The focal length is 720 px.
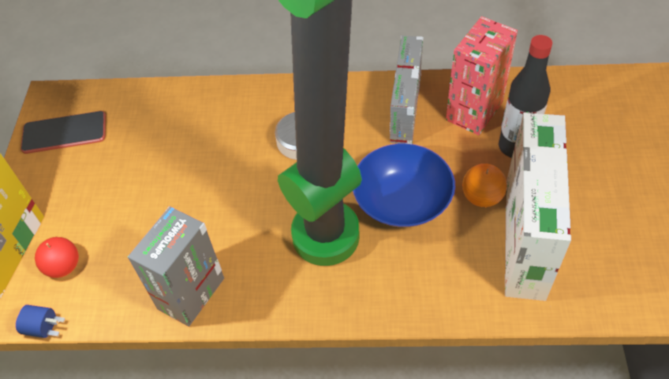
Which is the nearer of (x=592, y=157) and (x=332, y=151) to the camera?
(x=332, y=151)

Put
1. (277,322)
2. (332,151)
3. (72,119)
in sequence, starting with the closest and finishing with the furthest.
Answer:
(332,151)
(277,322)
(72,119)

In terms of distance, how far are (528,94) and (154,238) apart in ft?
1.90

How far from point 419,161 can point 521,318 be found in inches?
11.75

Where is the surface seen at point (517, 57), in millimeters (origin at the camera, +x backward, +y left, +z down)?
(-2311, -587, -424)

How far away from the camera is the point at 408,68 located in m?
1.19

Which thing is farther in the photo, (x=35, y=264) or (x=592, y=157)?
(x=592, y=157)

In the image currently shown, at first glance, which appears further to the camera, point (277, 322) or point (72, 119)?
point (72, 119)

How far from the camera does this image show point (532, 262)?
95.7cm

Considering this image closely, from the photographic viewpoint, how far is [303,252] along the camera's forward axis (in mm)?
1073

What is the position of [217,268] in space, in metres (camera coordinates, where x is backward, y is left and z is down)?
(-1.050, 0.171, 0.116)

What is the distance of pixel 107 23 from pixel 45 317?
5.596 feet

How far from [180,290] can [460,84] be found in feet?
1.78

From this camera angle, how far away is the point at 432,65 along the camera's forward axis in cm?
230.8

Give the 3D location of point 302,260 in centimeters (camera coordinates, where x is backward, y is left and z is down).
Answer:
(-109.8, 4.9, 10.8)

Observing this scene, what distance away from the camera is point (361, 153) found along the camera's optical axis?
121.1cm

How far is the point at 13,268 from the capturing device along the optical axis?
110.7 cm

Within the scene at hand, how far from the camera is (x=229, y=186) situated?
3.889 ft

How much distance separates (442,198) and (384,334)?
23.9cm

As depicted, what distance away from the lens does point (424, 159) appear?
1.16 metres

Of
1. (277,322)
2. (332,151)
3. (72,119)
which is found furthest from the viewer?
(72,119)

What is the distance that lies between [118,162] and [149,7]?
4.835 ft

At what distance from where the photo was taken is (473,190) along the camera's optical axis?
1.10 metres
